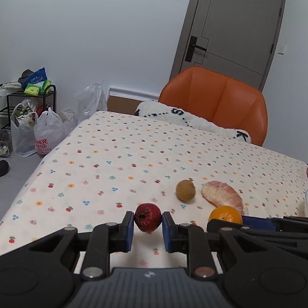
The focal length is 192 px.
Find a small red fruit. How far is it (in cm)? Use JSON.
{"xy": [148, 217], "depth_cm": 15.2}
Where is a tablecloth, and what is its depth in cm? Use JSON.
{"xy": [125, 163], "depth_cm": 28.6}
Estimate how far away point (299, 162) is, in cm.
48.9
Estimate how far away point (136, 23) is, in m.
1.209
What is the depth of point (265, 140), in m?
1.403
